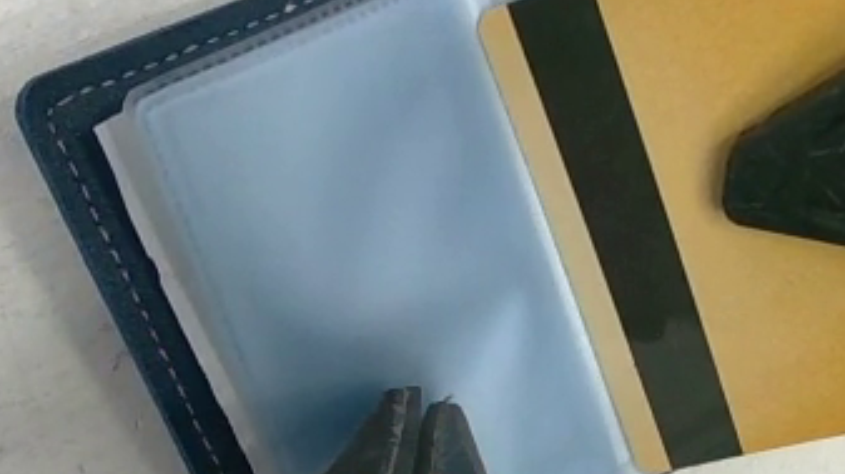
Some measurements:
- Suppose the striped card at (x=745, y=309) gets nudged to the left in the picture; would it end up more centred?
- Yes
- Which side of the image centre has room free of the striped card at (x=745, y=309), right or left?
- Left
